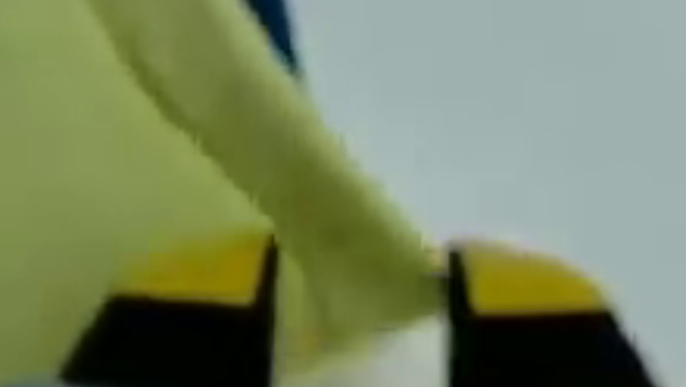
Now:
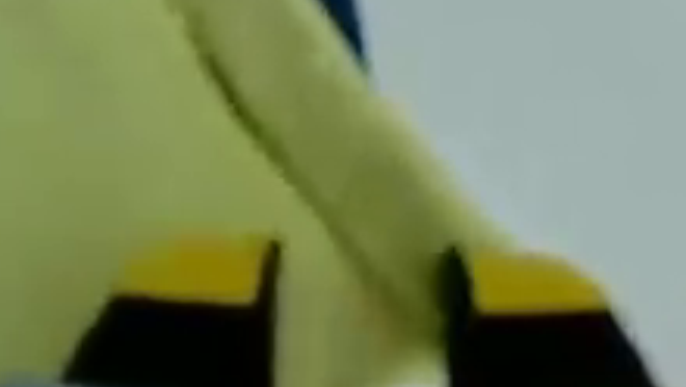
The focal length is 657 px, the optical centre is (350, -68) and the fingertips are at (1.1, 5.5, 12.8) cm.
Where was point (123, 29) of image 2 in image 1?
[55, 32]
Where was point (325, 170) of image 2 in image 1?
[253, 165]
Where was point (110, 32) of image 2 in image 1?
[41, 27]
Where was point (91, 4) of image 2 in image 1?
[23, 0]
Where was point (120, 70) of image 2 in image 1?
[51, 63]
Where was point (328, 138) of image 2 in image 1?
[253, 136]
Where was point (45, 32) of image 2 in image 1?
out of view
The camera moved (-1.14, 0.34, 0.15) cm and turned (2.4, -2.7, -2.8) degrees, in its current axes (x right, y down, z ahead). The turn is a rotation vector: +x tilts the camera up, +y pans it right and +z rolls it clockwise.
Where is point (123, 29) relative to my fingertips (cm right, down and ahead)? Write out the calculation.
In image 1: (55, 32)
Lens distortion: too large to triangulate
Estimated depth ≈ 14.5 cm
Right of the camera ≈ -5.3 cm
Down from the camera ≈ 2.3 cm
Offset = (right, down, depth) - fingertips = (-5.3, 2.3, 14.5) - (1.1, 5.5, 12.8) = (-6.4, -3.2, 1.7) cm
Would the fingertips close on that exact spot? no
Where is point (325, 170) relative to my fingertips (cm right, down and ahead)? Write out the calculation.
In image 1: (253, 165)
Lens distortion: too large to triangulate
Estimated depth ≈ 13.4 cm
Right of the camera ≈ -0.5 cm
Down from the camera ≈ 5.1 cm
Offset = (right, down, depth) - fingertips = (-0.5, 5.1, 13.4) - (1.1, 5.5, 12.8) = (-1.6, -0.4, 0.6) cm
Would the fingertips close on that exact spot? maybe
